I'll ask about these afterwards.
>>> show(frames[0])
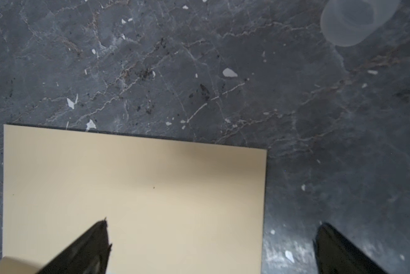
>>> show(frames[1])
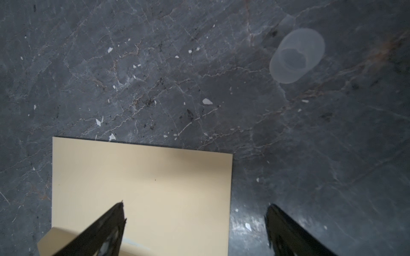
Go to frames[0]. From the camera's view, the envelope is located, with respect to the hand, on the left.
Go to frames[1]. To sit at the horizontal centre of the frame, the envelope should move right.
